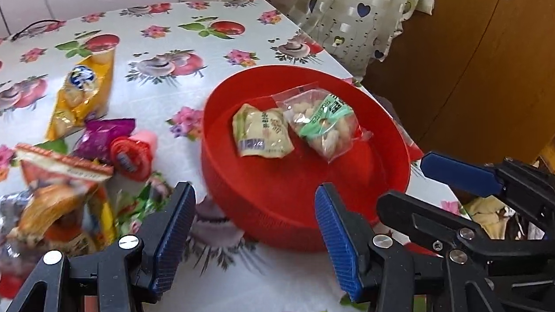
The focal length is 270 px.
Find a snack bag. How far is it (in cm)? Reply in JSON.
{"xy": [260, 133], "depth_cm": 27.5}
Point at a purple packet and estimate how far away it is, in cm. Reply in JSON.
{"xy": [94, 143], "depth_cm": 22.4}
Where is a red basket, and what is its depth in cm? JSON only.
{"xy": [266, 195], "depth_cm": 24.6}
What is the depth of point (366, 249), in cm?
7.3
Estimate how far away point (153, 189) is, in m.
0.20
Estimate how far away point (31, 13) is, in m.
0.45
